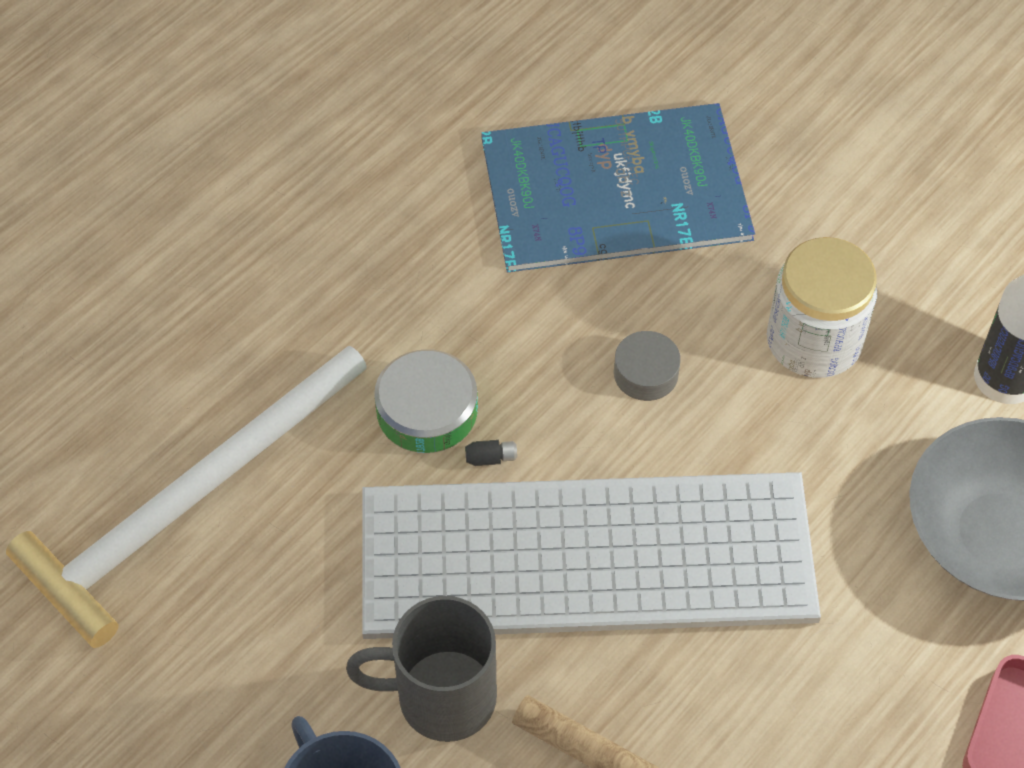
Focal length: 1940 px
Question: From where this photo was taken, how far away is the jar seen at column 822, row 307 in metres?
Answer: I'd say 1.56 meters.

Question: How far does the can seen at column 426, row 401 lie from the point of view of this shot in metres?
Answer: 1.59 meters.

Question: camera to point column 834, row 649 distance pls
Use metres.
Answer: Roughly 1.51 meters from the viewpoint.

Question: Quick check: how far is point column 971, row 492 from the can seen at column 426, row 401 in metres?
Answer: Just about 0.45 meters.

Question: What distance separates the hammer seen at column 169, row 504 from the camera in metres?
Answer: 1.55 meters from the camera.

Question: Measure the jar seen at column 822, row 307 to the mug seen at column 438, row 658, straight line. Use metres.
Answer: About 0.42 meters, straight-line.

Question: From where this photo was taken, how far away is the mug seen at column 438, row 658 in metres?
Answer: Roughly 1.51 meters.

